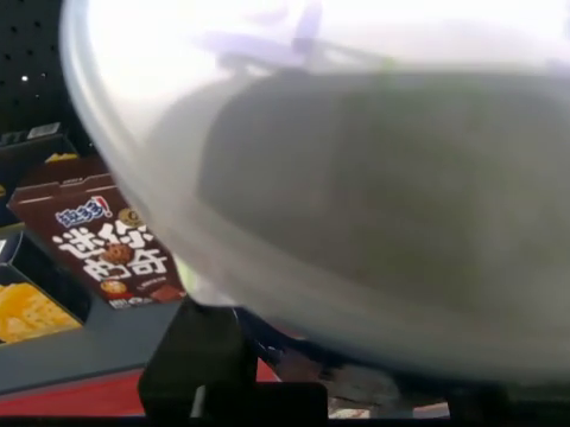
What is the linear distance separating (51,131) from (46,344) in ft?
0.672

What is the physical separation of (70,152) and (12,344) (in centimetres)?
18.8

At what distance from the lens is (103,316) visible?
0.372 meters

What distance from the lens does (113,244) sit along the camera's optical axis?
303mm

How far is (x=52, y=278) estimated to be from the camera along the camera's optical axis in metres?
0.339

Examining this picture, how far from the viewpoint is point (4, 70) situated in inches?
16.58

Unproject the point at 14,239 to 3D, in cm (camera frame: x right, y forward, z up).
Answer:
(-20.7, 31.3, -2.0)

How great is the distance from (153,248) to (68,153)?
178 millimetres

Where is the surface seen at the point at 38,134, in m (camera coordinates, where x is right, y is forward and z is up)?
(-0.244, 0.404, 0.078)

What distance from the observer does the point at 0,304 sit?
32.4 cm

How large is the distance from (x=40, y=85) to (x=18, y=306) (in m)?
0.241

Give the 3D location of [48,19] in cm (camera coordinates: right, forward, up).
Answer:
(-22.6, 39.1, 18.6)

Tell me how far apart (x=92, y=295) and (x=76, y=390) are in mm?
86

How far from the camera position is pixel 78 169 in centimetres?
28.1

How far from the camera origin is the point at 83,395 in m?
0.338

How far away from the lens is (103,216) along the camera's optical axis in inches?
11.05

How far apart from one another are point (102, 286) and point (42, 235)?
7.2 cm

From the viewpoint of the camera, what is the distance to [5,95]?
1.441 ft
